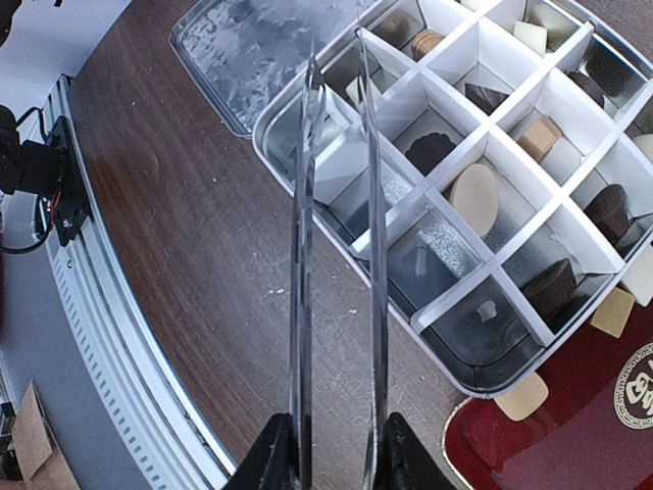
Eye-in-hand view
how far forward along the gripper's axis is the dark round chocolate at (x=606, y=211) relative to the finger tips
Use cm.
Around 6.6 centimeters forward.
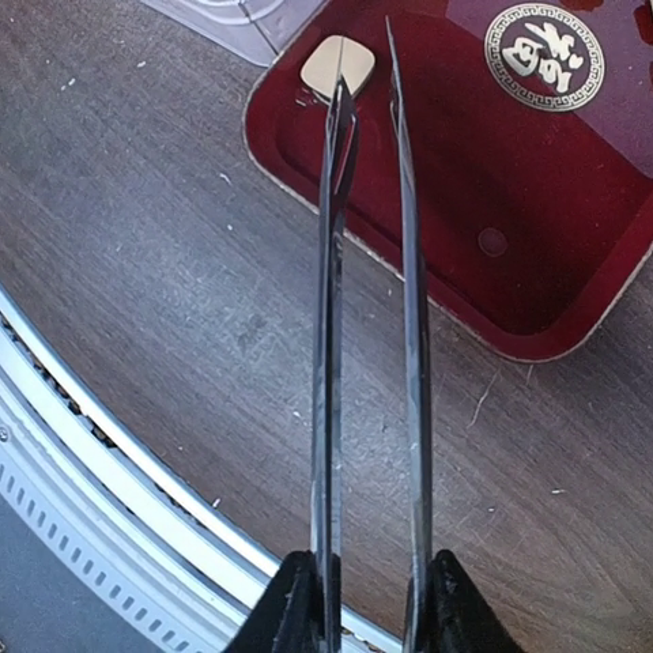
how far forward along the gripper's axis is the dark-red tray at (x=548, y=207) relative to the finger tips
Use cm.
Around 11.9 centimeters forward.
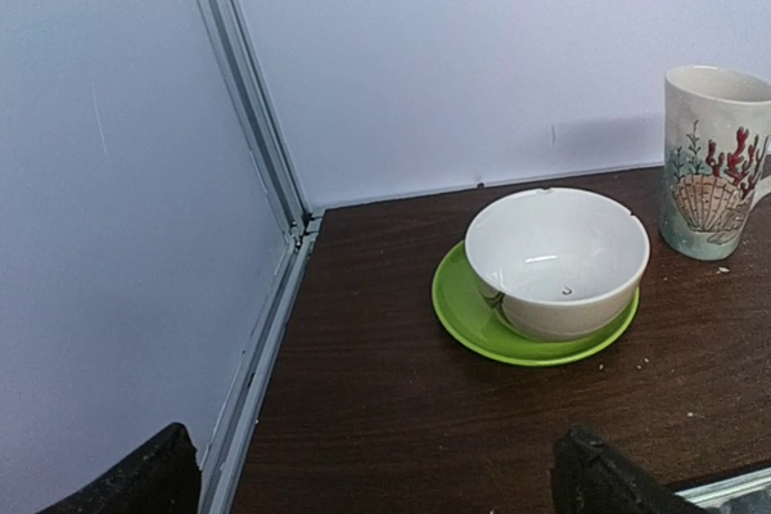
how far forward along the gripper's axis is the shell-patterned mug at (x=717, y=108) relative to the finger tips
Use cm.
Around 16.5 centimeters forward.
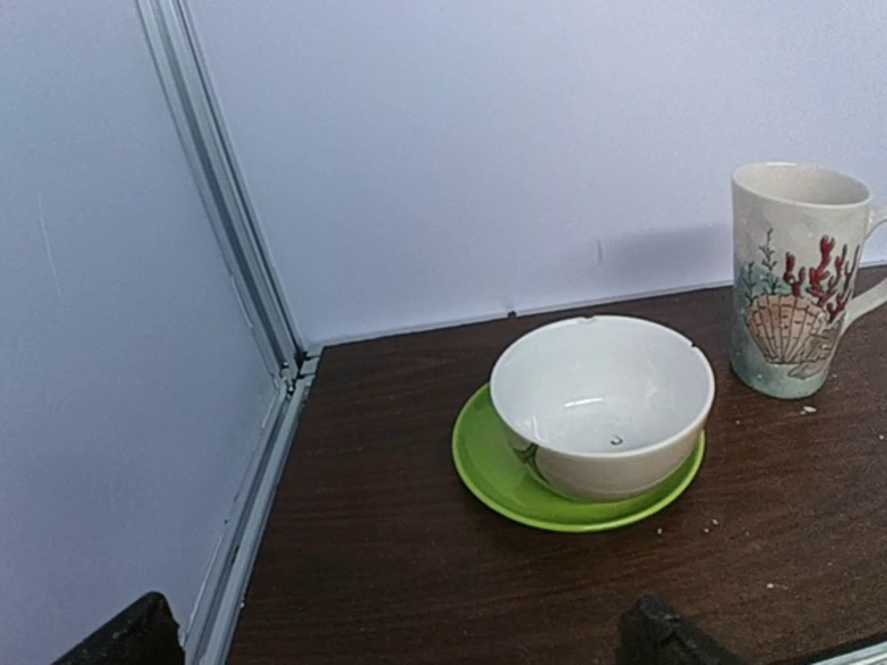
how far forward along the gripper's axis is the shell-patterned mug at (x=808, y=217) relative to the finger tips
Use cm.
Around 17.0 centimeters forward.
